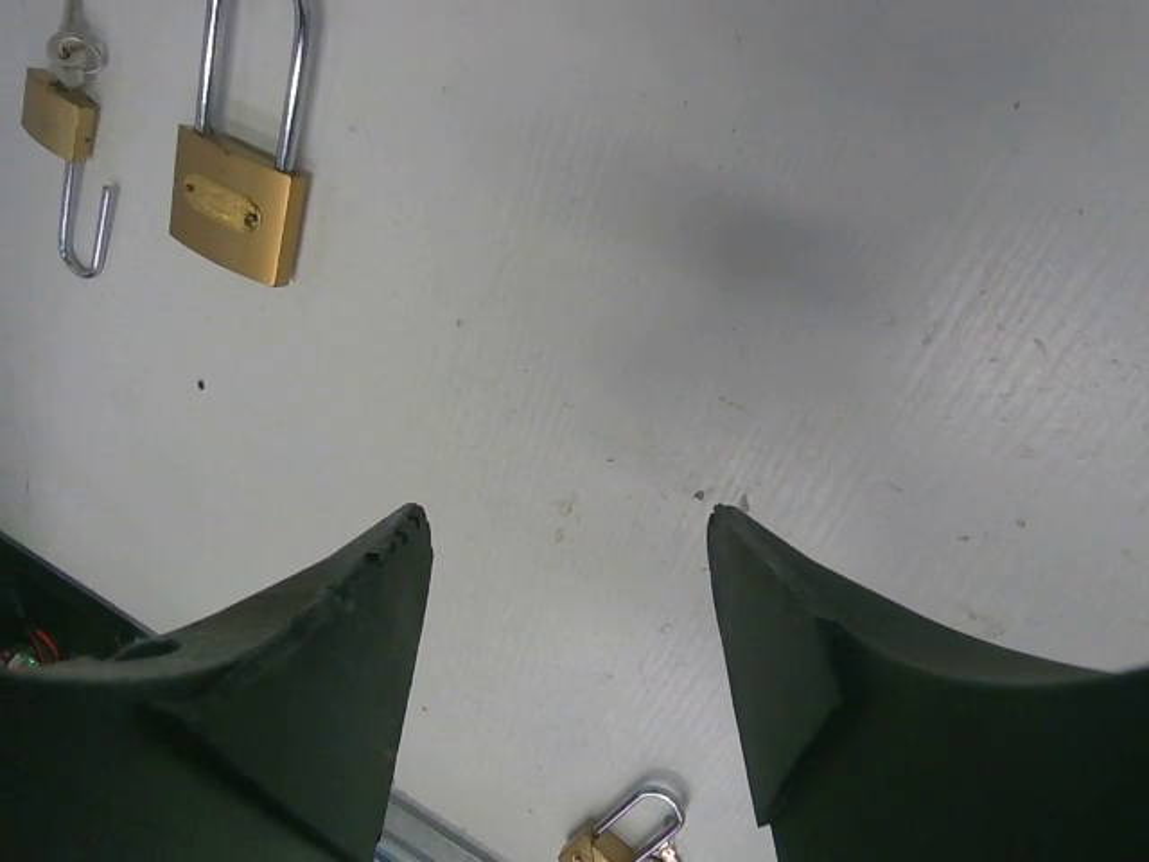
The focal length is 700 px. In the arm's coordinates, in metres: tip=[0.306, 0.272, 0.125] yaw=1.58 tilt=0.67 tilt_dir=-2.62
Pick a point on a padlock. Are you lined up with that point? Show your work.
Padlock: pixel (61, 115)
Going straight down, the gripper lands at: (683, 399)
Offset right in the picture ~ -0.266 m
Offset up in the picture ~ 0.101 m
Picture right, in the arm's axes = (cos(yaw), sin(yaw)) = (cos(1.58), sin(1.58)) = (-0.009, 1.000)
Picture up, in the arm's axes = (-sin(yaw), cos(yaw)) = (-1.000, -0.009)
Move = offset right * picture right + offset up * picture up = -0.266 * (-0.009, 1.000) + 0.101 * (-1.000, -0.009) = (-0.099, -0.267) m
New position = tip + move = (0.306, 0.272) + (-0.099, -0.267) = (0.207, 0.005) m
Distance to move = sqrt((-0.099)**2 + (-0.267)**2) = 0.285 m
Lined up (within 0.02 m)? 0.285 >= 0.02, so no
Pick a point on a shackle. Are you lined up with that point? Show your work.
Shackle: pixel (300, 45)
Going straight down, the gripper lands at: (683, 399)
Offset right in the picture ~ -0.147 m
Offset up in the picture ~ 0.121 m
Picture right, in the arm's axes = (cos(yaw), sin(yaw)) = (cos(1.58), sin(1.58)) = (-0.009, 1.000)
Picture up, in the arm's axes = (-sin(yaw), cos(yaw)) = (-1.000, -0.009)
Move = offset right * picture right + offset up * picture up = -0.147 * (-0.009, 1.000) + 0.121 * (-1.000, -0.009) = (-0.120, -0.148) m
New position = tip + move = (0.306, 0.272) + (-0.120, -0.148) = (0.186, 0.124) m
Distance to move = sqrt((-0.120)**2 + (-0.148)**2) = 0.191 m
Lined up (within 0.02 m)? 0.191 >= 0.02, so no
